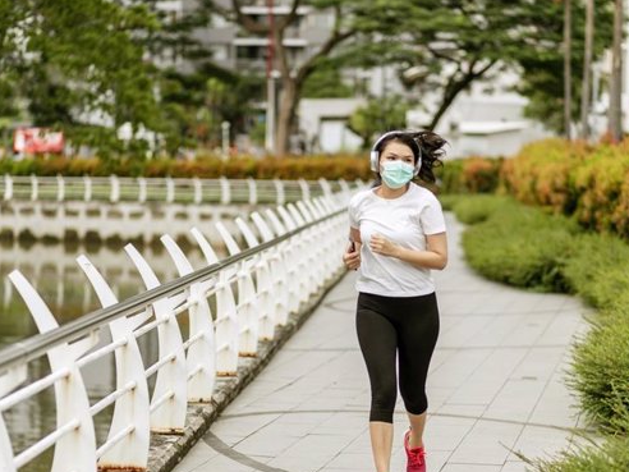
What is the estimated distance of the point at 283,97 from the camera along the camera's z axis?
59733mm

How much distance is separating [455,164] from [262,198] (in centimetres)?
897

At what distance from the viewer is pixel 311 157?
58246 millimetres

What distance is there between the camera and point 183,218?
49.4m

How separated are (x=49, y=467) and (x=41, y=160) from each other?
149 ft

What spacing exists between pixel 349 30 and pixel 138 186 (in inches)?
387

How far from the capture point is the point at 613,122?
35.6 meters

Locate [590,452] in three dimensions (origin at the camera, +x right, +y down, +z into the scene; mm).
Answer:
(1173, 920, 6620)

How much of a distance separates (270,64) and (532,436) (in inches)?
2565

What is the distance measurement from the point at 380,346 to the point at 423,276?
396mm

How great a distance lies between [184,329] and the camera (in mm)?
21954

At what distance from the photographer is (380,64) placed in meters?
54.1

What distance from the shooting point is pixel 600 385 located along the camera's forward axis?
9.50m

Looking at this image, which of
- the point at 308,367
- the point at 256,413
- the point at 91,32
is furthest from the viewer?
the point at 91,32

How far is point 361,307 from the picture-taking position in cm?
754

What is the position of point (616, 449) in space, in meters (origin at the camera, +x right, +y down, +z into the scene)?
(1.27, 0.89, 6.52)

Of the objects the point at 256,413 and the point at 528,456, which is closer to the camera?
the point at 528,456

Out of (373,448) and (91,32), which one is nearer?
(373,448)

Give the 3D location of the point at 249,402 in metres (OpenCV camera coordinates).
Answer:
(-0.46, 1.19, 11.12)

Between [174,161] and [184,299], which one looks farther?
[174,161]

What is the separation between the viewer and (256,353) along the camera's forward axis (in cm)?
1293

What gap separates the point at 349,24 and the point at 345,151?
1837 cm

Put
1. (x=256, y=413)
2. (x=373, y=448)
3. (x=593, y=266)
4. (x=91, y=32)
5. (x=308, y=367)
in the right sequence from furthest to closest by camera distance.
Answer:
(x=91, y=32), (x=593, y=266), (x=308, y=367), (x=256, y=413), (x=373, y=448)
